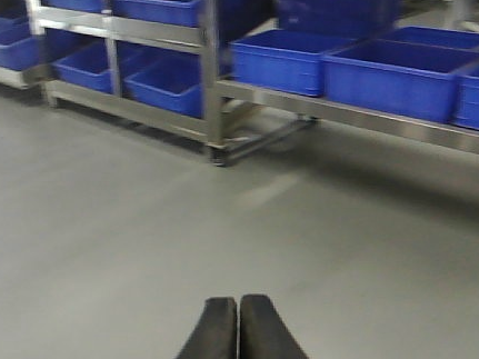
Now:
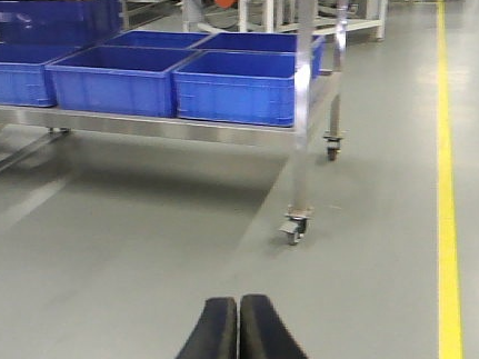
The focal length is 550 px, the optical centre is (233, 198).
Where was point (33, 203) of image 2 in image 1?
[280, 187]
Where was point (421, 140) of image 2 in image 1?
out of view
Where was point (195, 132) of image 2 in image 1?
[473, 144]
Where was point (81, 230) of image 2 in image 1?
[324, 223]
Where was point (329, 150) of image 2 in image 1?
out of view
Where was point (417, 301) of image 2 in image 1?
out of view
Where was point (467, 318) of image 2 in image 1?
out of view
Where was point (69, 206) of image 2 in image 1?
[313, 196]
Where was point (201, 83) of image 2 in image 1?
out of view
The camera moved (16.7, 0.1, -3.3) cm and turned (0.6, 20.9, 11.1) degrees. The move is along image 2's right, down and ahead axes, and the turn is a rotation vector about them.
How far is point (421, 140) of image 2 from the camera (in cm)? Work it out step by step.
In image 1: out of view, so can't triangulate
Estimated depth ≈ 261.6 cm
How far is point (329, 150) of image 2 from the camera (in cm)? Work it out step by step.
In image 1: out of view, so can't triangulate
Estimated depth ≈ 247.1 cm
